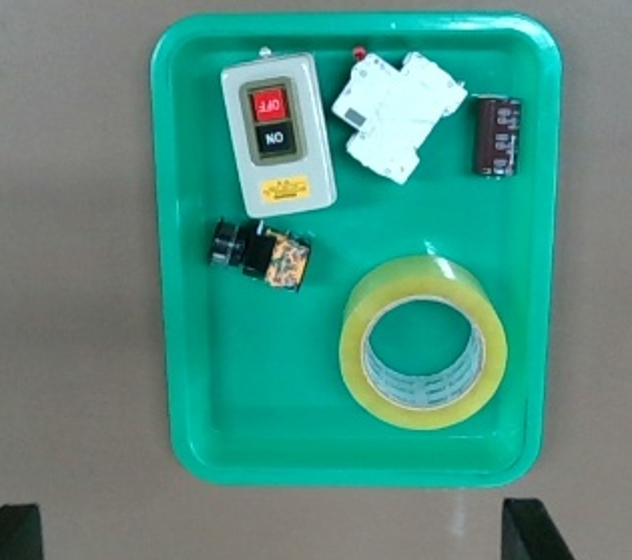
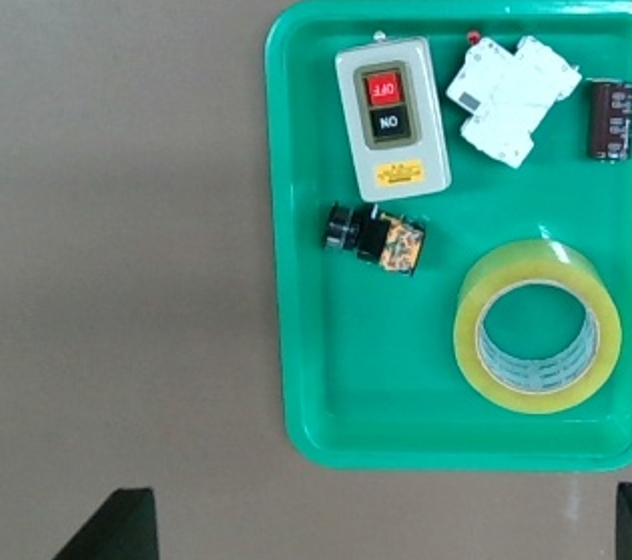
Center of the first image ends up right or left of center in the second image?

right

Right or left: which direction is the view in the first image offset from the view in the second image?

right

